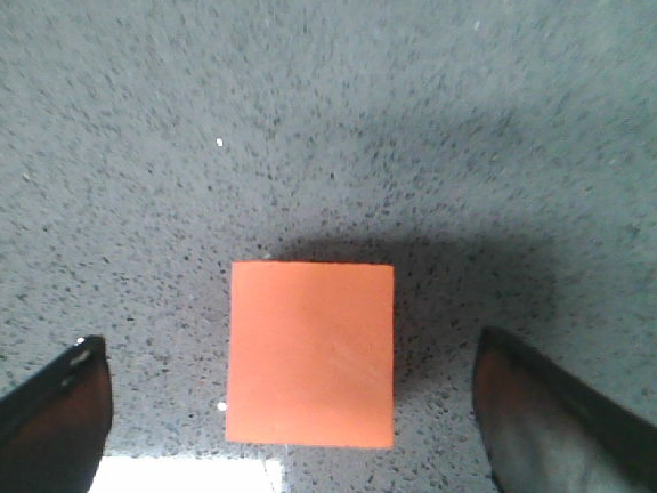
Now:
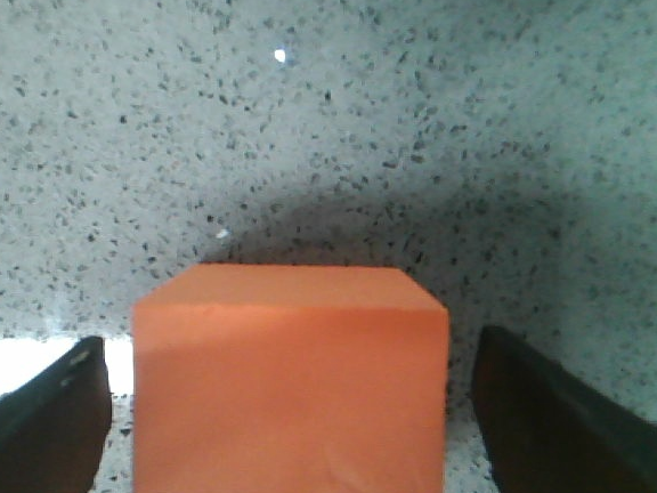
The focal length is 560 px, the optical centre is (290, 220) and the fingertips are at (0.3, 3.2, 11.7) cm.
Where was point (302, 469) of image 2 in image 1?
[319, 347]
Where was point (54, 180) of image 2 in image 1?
[166, 223]
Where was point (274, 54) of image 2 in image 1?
[300, 152]
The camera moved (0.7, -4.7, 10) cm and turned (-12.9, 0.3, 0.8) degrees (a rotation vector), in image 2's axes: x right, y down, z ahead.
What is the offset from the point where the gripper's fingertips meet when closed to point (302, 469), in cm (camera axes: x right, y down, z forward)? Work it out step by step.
Match in image 1: (319, 347)
Lens distortion: small
Corrected for the turn = (319, 347) rotated by (12.9, -0.3, -0.8) degrees = (316, 218)
Shift in y = 218 - 469 = -251 px
Pixels from centre = 218 - 220 = -2 px
Depth = (focal length * move down - pixels from centre * move ahead) / shift = (560 * (-4.7) - (-2) * 10) / (-251) = (-2632 - (-20)) / (-251) = -2612 / (-251) = 10.4 cm
Right of the camera = (x - centre x) * depth / focal length = (302 - 290) * 10.4 / 560 = 0.2 cm
Down from the camera = (y - centre y) * depth / focal length = (469 - 220) * 10.4 / 560 = 4.6 cm
From the fingertips = (right, down, depth) - fingertips = (0.2, 4.6, 10.4) - (0.3, 3.2, 11.7) = (-0.1, 1.4, -1.3) cm
Would the fingertips close on that exact spot? yes
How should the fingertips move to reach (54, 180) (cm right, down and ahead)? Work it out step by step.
Match in image 1: (166, 223)
Lens distortion: small
Corrected for the turn = (166, 223) rotated by (12.9, -0.3, -0.8) degrees = (159, 97)
Shift in x = 159 - 54 = 105 px
Pixels from centre = 159 - 290 = -131 px
Depth = (focal length * move right - pixels from centre * move ahead) / shift = (560 * 0.7 - (-131) * 10) / 105 = (392 - (-1310)) / 105 = 1702 / 105 = 16.2 cm
Right of the camera = (x - centre x) * depth / focal length = (54 - 290) * 16.2 / 560 = -6.8 cm
Down from the camera = (y - centre y) * depth / focal length = (180 - 220) * 16.2 / 560 = -1.2 cm
From the fingertips = (right, down, depth) - fingertips = (-6.8, -1.2, 16.2) - (0.3, 3.2, 11.7) = (-7.1, -4.4, 4.5) cm
Would the fingertips close on that exact spot? no
